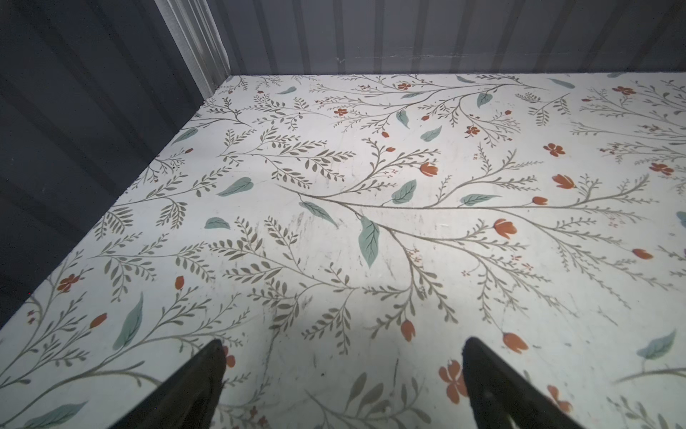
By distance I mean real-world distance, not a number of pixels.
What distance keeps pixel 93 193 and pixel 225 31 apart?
11.01 inches

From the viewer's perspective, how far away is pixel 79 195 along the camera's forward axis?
0.800ft

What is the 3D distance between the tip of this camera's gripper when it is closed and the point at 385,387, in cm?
5.0

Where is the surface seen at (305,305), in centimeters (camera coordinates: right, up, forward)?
(-2.4, -5.3, 15.2)

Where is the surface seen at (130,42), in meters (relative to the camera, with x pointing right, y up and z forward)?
(-0.251, 0.190, 0.283)

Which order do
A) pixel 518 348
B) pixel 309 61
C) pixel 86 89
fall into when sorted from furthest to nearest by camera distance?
pixel 309 61 > pixel 86 89 > pixel 518 348

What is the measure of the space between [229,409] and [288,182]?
0.508 ft

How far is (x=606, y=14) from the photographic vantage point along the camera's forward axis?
289 millimetres

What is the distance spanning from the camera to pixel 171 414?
66 mm

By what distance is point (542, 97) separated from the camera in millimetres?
270

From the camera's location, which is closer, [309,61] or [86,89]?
[86,89]

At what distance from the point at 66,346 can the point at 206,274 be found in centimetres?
8.6

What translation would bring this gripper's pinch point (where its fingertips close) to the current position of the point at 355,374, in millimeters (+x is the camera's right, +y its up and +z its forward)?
(7, -29, 35)

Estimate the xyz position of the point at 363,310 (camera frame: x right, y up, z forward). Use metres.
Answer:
(0.012, -0.055, 0.148)

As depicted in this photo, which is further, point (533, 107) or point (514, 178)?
point (533, 107)

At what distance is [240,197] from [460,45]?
0.35m

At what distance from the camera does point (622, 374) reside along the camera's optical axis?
12.0cm

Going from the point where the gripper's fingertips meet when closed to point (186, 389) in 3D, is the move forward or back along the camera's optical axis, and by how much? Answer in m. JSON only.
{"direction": "back", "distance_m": 0.023}

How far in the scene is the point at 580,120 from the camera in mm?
241

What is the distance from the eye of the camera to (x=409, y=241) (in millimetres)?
174

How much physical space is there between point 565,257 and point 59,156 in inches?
16.86

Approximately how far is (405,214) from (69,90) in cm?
33.5

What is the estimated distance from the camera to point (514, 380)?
0.232 feet

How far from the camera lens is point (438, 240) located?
173 mm

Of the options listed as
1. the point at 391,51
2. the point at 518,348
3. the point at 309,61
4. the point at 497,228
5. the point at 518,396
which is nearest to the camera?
the point at 518,396

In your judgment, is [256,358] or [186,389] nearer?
[186,389]

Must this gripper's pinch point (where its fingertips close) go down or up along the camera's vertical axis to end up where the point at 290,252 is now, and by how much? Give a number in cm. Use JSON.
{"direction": "up", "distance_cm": 2.5}
